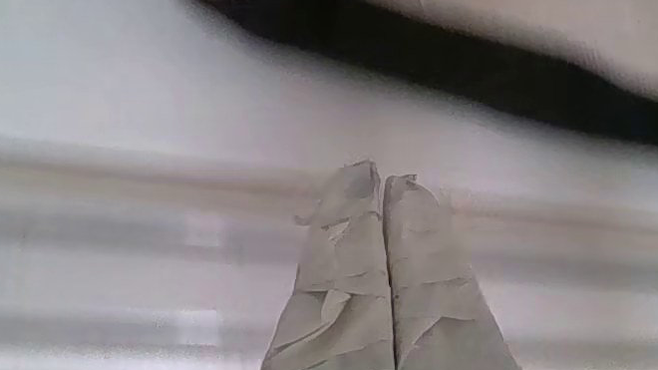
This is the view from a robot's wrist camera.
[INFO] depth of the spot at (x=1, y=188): 27.2 centimetres
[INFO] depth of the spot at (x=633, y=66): 25.5 centimetres
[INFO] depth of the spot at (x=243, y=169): 30.6 centimetres
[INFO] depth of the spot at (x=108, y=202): 28.4 centimetres
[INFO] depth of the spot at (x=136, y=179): 29.0 centimetres
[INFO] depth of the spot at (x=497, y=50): 25.0 centimetres
